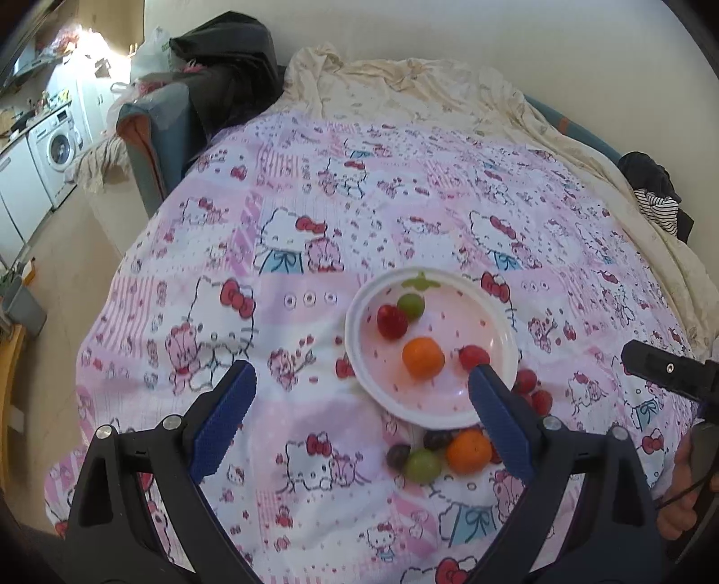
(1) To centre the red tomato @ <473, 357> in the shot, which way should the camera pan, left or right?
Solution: Right
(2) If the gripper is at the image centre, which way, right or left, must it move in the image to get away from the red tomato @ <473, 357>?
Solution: Left
